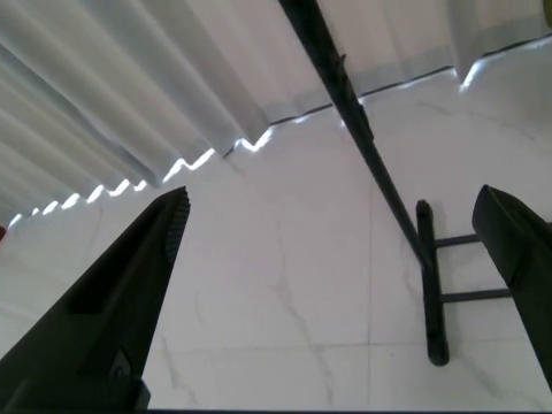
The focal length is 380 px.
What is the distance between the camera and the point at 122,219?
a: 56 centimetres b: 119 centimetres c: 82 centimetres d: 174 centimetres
d
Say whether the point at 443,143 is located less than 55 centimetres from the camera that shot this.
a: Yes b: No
b
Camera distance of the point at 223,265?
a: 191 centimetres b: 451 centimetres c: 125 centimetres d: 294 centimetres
c
